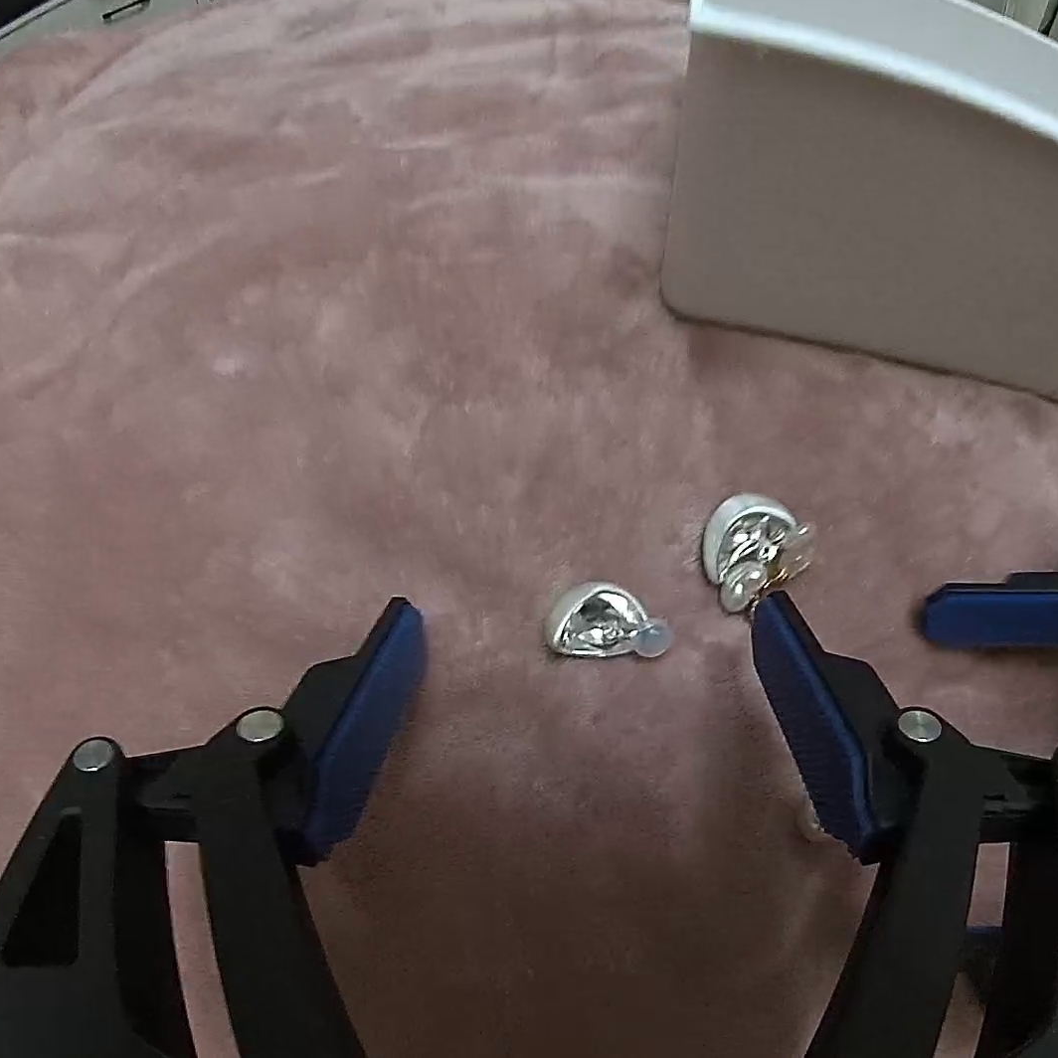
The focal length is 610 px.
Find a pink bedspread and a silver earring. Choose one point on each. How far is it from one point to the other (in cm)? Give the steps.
Pink bedspread: at (247, 323), depth ≈ 16.6 cm
Silver earring: at (595, 619), depth ≈ 13.1 cm
Offset in the image plane ≈ 13.1 cm
Depth offset = 16.6 − 13.1 = 3.5 cm
Distance = √(offset in the image plane² + depth offset²) = √(13.1² + 3.5²) = 13.6 cm
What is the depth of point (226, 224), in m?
0.19
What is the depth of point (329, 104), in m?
0.25
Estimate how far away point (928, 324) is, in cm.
16.3
